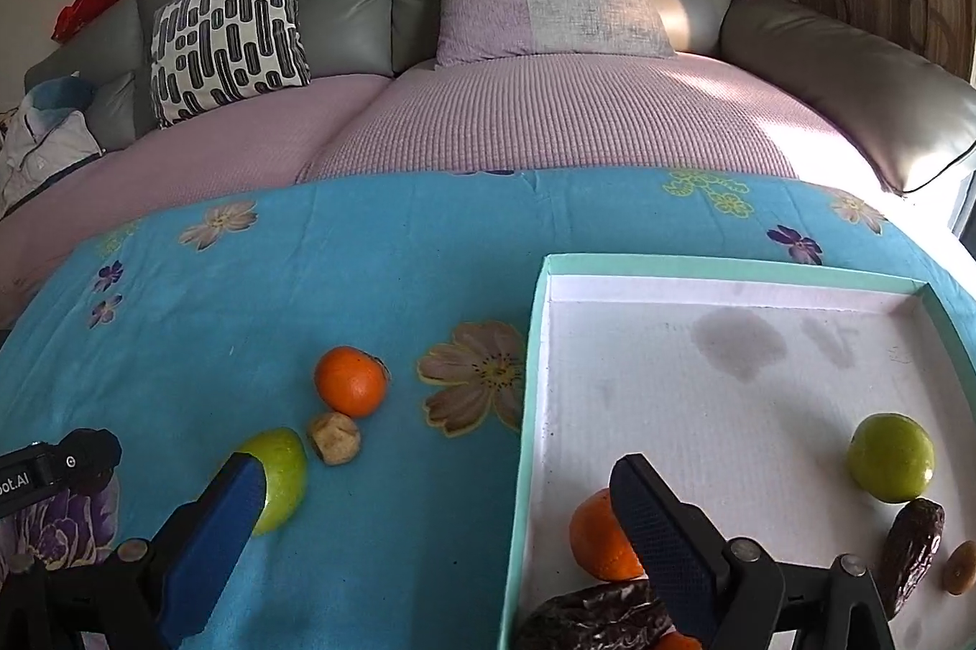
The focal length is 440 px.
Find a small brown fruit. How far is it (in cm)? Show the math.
Location: (334, 436)
Endpoints: (323, 413), (347, 462)
Apparent size = sqrt((347 - 323)^2 + (462 - 413)^2) = 55 px
Actual size: about 2.4 cm
Depth = focal length * actual size / apparent size = 440 * 2.4 / 55 = 19.2 cm
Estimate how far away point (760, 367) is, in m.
0.181
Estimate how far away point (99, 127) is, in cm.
91.8
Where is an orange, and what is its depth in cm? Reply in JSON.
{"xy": [601, 549], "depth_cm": 12.5}
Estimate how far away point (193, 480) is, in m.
0.198
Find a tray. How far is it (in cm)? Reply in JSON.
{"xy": [742, 374], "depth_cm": 18.1}
